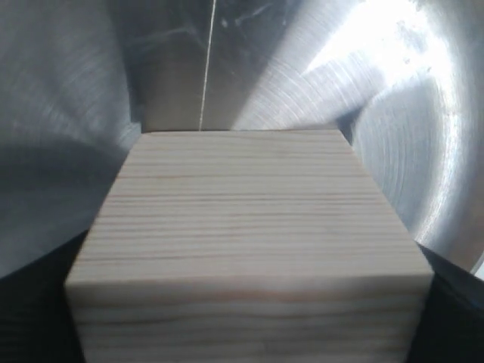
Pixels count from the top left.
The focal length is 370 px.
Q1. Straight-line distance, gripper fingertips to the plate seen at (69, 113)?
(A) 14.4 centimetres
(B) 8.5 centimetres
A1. (B)

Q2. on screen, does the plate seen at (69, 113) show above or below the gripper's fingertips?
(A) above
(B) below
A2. (A)

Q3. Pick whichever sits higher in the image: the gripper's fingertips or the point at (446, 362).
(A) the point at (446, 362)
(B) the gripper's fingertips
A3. (B)

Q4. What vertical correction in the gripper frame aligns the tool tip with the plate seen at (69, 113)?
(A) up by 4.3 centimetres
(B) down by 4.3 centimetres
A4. (A)

